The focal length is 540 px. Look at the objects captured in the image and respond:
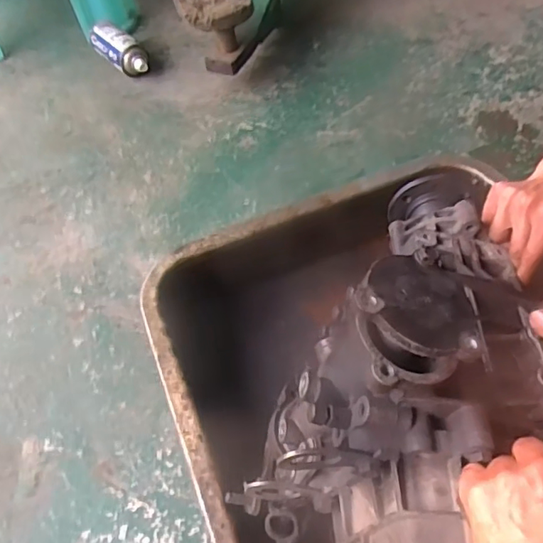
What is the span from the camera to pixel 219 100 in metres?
0.933

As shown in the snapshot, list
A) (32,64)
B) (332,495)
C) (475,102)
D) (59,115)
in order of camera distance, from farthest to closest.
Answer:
1. (32,64)
2. (59,115)
3. (475,102)
4. (332,495)

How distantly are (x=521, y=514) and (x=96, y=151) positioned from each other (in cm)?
81.3

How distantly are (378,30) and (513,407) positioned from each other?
83.7 centimetres

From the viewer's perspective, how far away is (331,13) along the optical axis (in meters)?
1.088

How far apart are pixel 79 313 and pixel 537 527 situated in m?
0.566

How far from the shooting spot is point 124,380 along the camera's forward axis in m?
0.627

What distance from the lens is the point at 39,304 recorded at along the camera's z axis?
0.699 m

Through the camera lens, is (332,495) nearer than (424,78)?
Yes

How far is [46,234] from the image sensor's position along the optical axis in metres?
0.773

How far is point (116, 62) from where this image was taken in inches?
38.48

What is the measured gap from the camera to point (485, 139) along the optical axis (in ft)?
2.704

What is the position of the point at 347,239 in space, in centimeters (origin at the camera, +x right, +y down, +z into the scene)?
(9.1, -3.9, 64.9)

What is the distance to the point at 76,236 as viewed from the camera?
771 mm

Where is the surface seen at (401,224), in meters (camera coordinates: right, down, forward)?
(0.135, -0.048, 0.560)

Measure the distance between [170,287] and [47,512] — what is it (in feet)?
0.834

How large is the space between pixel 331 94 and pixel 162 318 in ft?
1.790

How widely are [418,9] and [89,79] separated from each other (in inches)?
25.44

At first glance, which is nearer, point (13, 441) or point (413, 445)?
point (413, 445)

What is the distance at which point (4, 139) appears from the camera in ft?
3.035

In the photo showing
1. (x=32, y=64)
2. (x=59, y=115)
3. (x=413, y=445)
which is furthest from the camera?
(x=32, y=64)

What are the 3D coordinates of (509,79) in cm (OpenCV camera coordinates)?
(39.4, -31.6, 89.1)

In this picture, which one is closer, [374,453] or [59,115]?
[374,453]
